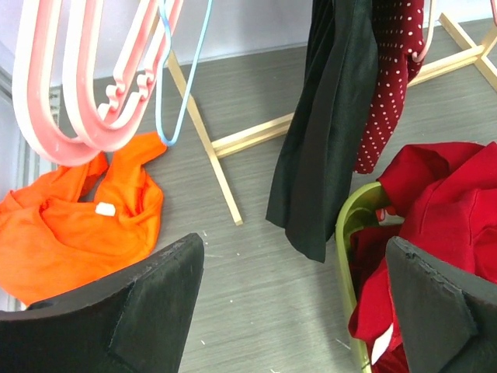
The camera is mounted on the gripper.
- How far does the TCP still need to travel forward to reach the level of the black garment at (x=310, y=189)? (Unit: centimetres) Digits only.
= 13.0
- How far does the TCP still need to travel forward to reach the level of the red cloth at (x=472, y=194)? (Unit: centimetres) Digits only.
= 12.8
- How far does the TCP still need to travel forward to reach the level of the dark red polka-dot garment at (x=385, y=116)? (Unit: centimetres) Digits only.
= 21.7
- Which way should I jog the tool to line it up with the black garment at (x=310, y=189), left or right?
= right
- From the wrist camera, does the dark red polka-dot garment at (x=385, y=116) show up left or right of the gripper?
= right
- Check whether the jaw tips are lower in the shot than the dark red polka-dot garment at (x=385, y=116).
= yes
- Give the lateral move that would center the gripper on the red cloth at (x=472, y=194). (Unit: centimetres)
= 17.6 to the right
